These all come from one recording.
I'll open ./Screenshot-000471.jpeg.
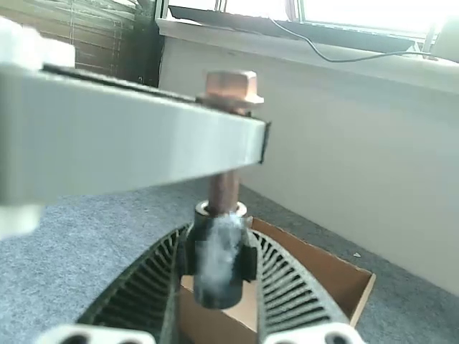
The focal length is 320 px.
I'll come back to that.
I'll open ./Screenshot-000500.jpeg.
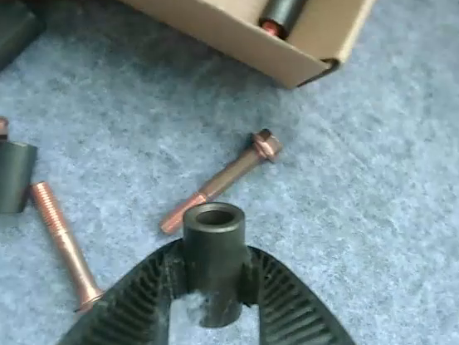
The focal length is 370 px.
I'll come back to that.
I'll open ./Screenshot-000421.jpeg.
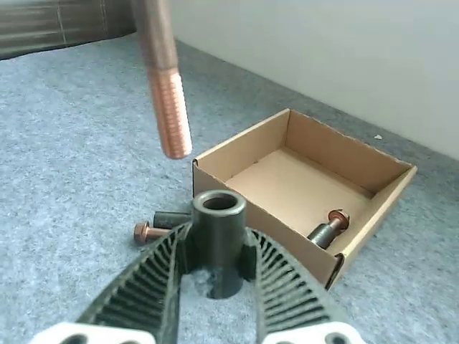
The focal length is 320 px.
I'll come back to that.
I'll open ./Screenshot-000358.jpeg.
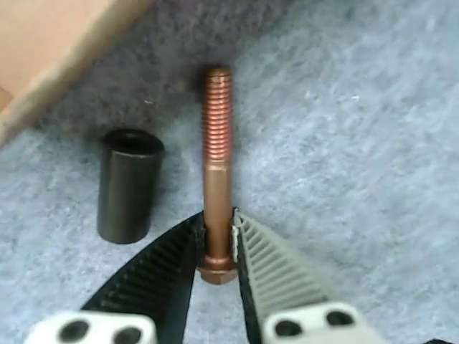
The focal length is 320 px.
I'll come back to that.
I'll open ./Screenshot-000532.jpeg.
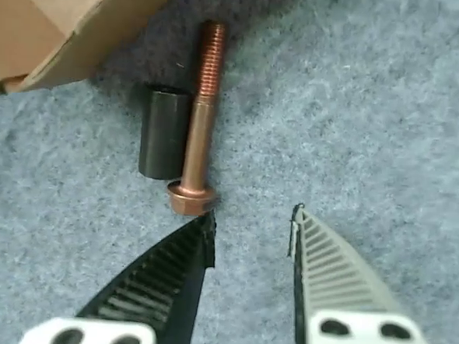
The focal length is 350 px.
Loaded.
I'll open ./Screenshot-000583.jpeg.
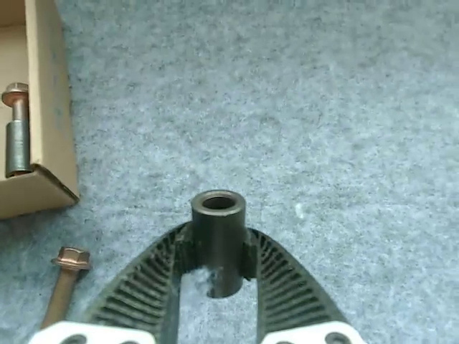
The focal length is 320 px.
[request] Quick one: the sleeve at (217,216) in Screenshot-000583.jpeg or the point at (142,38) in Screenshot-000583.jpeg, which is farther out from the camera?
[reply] It would be the point at (142,38) in Screenshot-000583.jpeg.
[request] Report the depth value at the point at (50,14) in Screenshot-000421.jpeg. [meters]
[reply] 0.581 m.
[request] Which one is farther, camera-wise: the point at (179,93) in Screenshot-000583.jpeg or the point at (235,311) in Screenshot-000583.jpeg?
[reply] Looks like the point at (179,93) in Screenshot-000583.jpeg.
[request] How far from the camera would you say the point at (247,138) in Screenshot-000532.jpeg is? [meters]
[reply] It's 0.145 m away.
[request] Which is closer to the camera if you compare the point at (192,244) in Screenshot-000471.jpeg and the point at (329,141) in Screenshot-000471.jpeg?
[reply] Pretty sure it's the point at (192,244) in Screenshot-000471.jpeg.
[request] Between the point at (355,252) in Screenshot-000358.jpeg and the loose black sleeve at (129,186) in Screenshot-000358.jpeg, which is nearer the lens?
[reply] The closer one is the loose black sleeve at (129,186) in Screenshot-000358.jpeg.
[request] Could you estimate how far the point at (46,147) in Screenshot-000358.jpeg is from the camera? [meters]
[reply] The depth is 0.106 m.
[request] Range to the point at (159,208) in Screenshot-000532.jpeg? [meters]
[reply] Roughly 0.160 m.
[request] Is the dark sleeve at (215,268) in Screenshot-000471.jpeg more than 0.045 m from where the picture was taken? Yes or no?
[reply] yes
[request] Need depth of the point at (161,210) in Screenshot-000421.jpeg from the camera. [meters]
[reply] The point at (161,210) in Screenshot-000421.jpeg sits about 0.310 m away.
